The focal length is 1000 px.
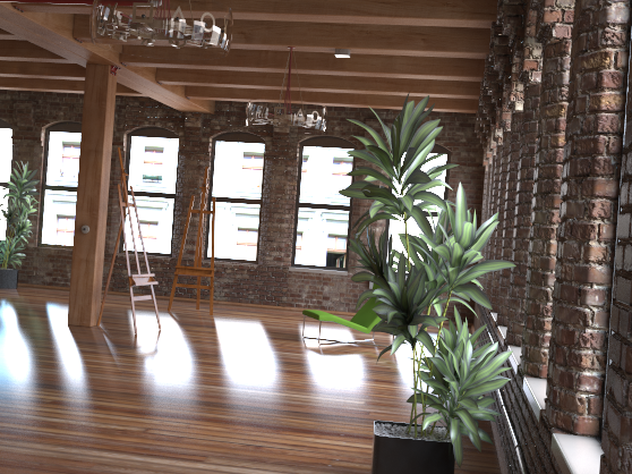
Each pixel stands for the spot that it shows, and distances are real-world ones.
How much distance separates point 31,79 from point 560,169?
11360mm

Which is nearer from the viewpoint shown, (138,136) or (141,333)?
(141,333)

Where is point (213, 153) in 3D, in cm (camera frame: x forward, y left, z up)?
(1656, 170, 138)

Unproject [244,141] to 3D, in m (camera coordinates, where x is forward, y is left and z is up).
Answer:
(16.49, 1.19, 1.58)

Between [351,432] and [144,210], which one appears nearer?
[351,432]

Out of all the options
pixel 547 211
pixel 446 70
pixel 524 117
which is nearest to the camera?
pixel 547 211

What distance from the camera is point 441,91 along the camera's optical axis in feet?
41.2

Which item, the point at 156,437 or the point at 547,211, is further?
the point at 156,437

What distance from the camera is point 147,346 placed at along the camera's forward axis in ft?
34.0

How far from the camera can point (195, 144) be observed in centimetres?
1640

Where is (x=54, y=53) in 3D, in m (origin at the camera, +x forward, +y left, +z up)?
(11.72, 3.09, 2.17)

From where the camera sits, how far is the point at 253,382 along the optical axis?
857 centimetres

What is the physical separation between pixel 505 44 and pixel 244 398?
3.51 m

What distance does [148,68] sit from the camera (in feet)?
41.8

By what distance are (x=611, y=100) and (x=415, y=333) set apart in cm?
186

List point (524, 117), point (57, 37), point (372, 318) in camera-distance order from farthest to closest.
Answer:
1. point (372, 318)
2. point (57, 37)
3. point (524, 117)

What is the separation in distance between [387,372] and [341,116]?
7.04m

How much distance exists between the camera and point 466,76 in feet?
36.4

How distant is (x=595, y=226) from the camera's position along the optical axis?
12.0ft

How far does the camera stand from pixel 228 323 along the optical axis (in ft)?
43.6

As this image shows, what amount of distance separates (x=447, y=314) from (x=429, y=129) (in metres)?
10.9

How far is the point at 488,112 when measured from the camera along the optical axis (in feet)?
36.3

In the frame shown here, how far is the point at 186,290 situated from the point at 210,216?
1.30 meters
